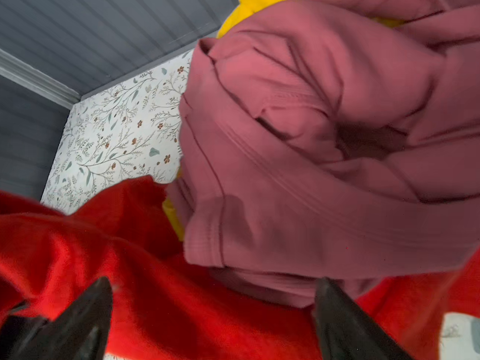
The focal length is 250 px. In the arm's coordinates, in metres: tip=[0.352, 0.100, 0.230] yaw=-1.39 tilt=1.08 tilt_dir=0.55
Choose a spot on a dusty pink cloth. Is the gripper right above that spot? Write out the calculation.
Dusty pink cloth: pixel (467, 92)
Spot straight below the gripper: (331, 291)
Gap right in the picture ≈ 0.115 m
Gap up in the picture ≈ 0.086 m
Picture right, in the arm's axes = (cos(yaw), sin(yaw)) = (cos(-1.39), sin(-1.39)) = (0.180, -0.984)
Picture up, in the arm's axes = (-sin(yaw), cos(yaw)) = (0.984, 0.180)
Move = gap right × picture right + gap up × picture up = 0.115 × (0.180, -0.984) + 0.086 × (0.984, 0.180) = (0.105, -0.098) m
Target = tip + move = (0.352, 0.100) + (0.105, -0.098) = (0.457, 0.002) m
Distance to move = √(0.105² + (-0.098)²) = 0.144 m
Lined up (within 0.02 m)? 0.144 ≥ 0.02, so no
